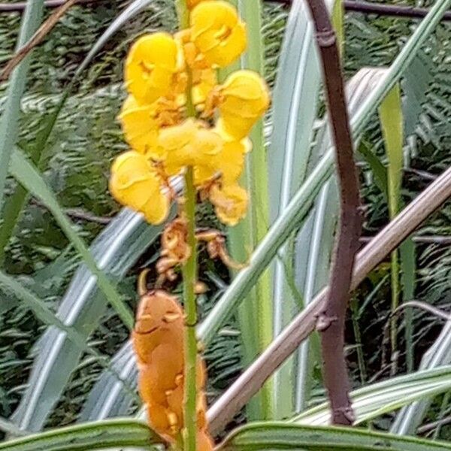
In camera coordinates, the green leaf at (395,177) has a depth of 27.5 inches.
The spot at pixel (92,289) is more remote from the camera than the yellow petal at (138,186) by 13.3 inches.
The real-world distance between the yellow petal at (138,186) and the green leaf at (395,177) is approximately 12.6 inches.
The distance between the lens and the spot at pixel (164,381) is 16.5 inches.
From the lens, the spot at pixel (237,147) is about 15.6 inches away.
The distance between the lens and the spot at pixel (177,138) is 15.0 inches.
A string stretched from the spot at pixel (237,147) to the spot at pixel (164,381) would measure 3.0 inches.
